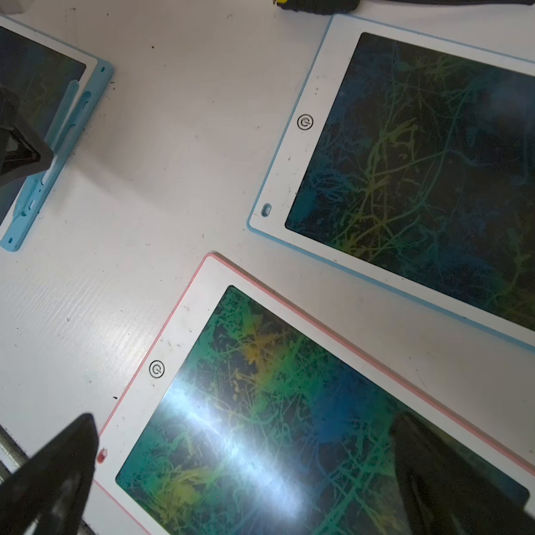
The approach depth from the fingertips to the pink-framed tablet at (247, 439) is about 7.8 cm.
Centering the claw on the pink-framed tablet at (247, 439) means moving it 0.7 cm to the right and 11.4 cm down.
